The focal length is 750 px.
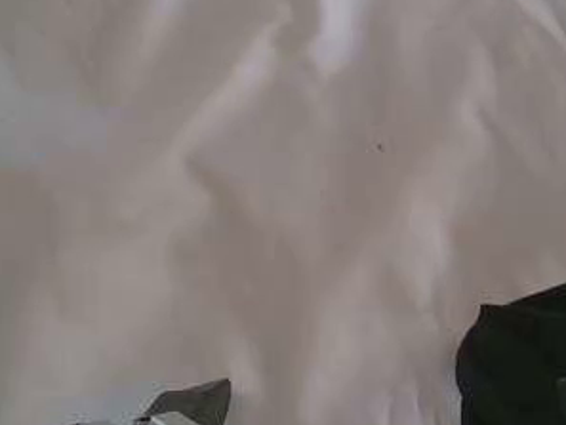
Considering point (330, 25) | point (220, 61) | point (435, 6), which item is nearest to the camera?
point (220, 61)

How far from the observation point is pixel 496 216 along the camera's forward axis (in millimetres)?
330

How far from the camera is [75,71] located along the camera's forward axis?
11.74 inches

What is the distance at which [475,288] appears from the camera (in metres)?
0.291

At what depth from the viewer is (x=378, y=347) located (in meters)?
0.250

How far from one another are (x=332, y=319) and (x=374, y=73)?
0.166 metres

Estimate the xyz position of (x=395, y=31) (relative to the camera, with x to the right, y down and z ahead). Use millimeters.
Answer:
(63, -101, 417)

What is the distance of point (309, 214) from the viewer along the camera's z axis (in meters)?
0.290

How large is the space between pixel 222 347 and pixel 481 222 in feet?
0.482

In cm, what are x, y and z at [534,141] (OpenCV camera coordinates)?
(13.3, -3.7, 38.9)

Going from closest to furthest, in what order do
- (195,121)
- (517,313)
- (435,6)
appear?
(517,313) < (195,121) < (435,6)

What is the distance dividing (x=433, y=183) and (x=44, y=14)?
17.7cm

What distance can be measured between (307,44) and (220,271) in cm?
16.6

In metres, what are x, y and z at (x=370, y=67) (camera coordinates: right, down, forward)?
(0.045, -0.074, 0.382)

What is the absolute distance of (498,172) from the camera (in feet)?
1.164

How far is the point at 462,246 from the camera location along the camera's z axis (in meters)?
0.307

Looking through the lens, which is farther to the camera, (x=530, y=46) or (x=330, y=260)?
(x=530, y=46)

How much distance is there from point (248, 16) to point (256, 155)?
107 mm

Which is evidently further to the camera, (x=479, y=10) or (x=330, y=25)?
(x=479, y=10)

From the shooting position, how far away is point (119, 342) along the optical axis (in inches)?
8.54

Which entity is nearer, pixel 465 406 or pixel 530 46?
pixel 465 406

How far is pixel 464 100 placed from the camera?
39.1cm

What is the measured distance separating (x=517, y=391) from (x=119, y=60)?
203 mm
